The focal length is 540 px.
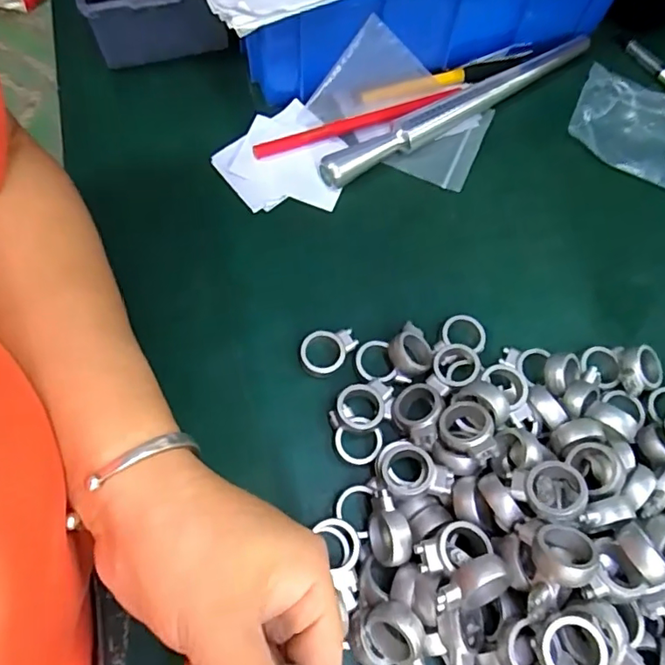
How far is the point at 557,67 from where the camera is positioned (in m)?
0.401

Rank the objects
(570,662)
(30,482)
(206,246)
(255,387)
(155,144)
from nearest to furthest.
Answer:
(30,482) < (570,662) < (255,387) < (206,246) < (155,144)

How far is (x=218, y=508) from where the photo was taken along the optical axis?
0.644 ft

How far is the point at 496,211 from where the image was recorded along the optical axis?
1.194 feet

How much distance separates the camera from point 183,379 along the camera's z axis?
30.5 centimetres

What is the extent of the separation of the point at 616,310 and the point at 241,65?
313mm

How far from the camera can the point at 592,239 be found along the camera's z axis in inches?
14.15

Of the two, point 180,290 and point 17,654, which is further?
point 180,290

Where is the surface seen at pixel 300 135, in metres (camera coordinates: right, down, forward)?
(-0.022, -0.134, 0.368)

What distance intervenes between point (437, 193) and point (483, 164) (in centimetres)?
4.2

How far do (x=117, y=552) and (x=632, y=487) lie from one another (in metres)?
0.237

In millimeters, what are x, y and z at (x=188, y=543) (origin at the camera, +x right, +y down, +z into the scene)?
(-48, 71, 183)

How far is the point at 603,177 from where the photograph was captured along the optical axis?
1.233ft

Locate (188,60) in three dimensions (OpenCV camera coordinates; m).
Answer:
(-0.108, -0.203, 0.404)

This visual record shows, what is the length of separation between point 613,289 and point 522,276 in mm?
59

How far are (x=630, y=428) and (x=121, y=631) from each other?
271mm

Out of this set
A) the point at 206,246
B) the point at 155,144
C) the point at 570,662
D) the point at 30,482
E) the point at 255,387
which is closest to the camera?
the point at 30,482

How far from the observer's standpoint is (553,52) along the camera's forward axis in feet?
1.302

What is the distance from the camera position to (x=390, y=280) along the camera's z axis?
1.111 ft

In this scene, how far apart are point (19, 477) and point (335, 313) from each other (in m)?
0.186

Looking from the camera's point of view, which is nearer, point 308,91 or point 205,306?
point 205,306

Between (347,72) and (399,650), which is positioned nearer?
(399,650)

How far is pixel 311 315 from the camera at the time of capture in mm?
321
